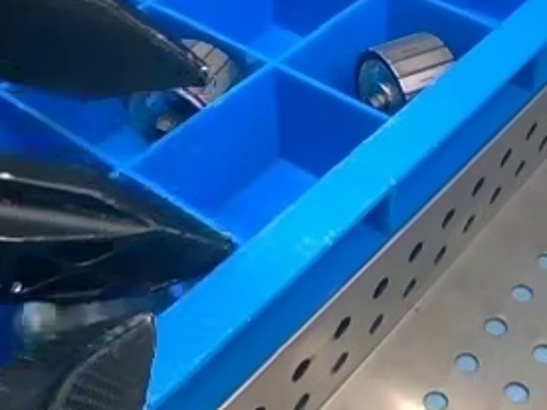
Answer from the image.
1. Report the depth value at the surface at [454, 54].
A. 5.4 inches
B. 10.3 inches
B.
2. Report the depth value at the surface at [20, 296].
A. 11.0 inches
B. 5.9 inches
B.
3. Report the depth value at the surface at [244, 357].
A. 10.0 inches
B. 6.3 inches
B.
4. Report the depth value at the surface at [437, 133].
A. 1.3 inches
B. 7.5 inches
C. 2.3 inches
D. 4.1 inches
B.
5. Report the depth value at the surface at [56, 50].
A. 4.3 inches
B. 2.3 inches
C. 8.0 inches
C.
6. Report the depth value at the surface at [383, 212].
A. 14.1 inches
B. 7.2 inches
B.
